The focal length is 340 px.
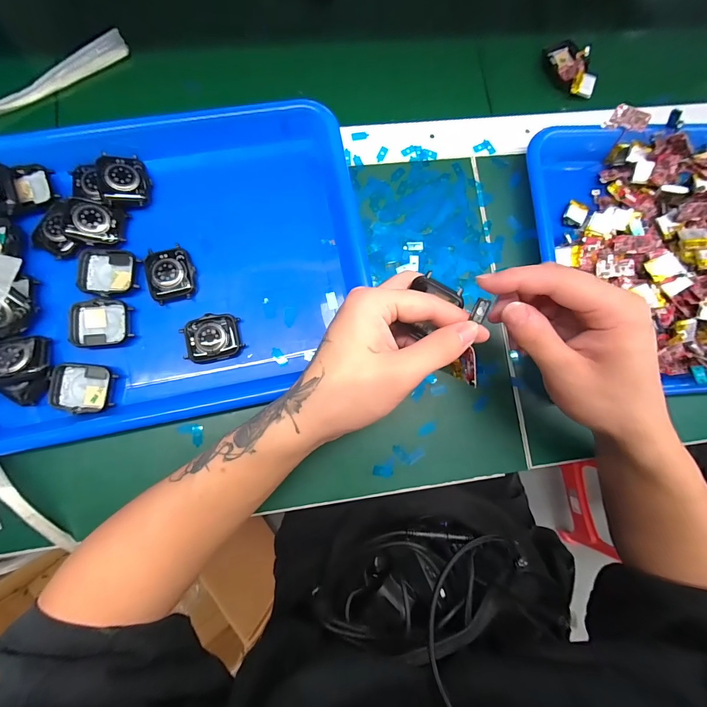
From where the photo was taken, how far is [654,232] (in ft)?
0.949

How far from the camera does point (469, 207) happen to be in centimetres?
32.3

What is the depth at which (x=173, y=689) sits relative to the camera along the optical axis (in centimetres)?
24.2

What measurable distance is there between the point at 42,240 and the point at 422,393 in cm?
34.6

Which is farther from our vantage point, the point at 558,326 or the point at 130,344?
the point at 130,344

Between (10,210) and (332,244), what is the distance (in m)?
0.261

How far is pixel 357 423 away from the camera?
19.1cm

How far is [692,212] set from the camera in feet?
0.908

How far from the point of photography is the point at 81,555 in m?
0.210

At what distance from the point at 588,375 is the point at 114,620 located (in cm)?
32.4

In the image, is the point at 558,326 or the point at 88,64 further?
the point at 88,64

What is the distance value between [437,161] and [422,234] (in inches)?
3.06

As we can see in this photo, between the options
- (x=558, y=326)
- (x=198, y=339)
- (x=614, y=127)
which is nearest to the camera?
(x=558, y=326)

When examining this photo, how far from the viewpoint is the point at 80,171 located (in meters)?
0.283

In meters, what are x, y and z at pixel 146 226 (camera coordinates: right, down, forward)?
(-0.178, -0.109, 0.288)

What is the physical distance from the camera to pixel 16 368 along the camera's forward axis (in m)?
0.256

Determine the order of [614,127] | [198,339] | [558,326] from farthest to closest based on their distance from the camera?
[614,127]
[198,339]
[558,326]

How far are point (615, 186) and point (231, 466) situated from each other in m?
0.416

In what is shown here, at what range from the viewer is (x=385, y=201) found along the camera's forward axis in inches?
12.51

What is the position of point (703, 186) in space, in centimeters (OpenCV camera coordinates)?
(29.6, -14.1, 28.4)

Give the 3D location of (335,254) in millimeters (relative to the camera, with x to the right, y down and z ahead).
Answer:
(-16, -90, 303)

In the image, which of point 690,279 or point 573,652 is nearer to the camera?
point 573,652

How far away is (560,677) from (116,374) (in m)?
0.403
